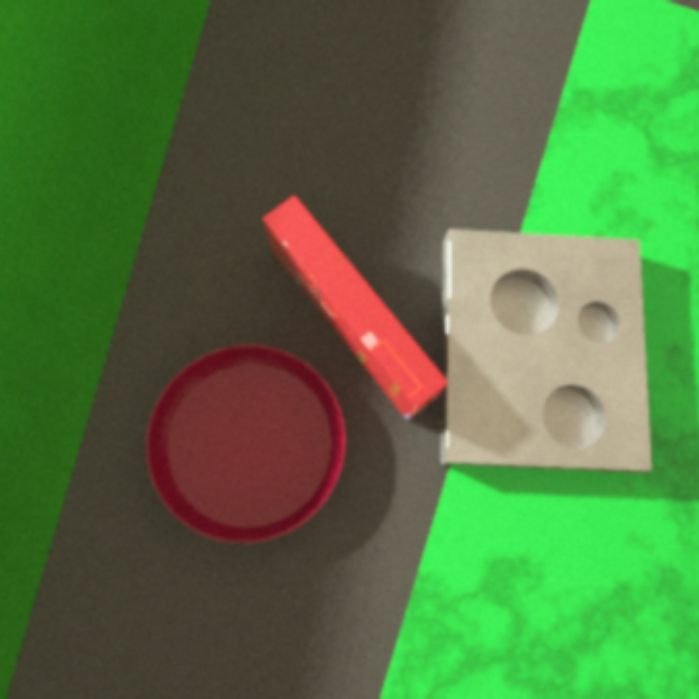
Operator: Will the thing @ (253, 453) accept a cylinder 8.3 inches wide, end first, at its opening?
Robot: no
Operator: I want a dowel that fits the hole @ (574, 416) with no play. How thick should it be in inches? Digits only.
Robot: 1.9
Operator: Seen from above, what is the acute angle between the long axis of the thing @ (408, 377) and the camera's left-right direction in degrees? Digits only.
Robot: 52
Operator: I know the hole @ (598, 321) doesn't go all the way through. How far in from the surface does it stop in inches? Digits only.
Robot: 0.6
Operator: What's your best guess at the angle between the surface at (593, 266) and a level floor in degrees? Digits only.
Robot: 0
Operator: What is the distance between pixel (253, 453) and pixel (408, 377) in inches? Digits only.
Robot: 5.5
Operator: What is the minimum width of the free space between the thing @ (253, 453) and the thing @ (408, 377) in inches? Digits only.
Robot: 1.4
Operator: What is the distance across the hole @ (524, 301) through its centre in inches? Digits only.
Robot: 2.1
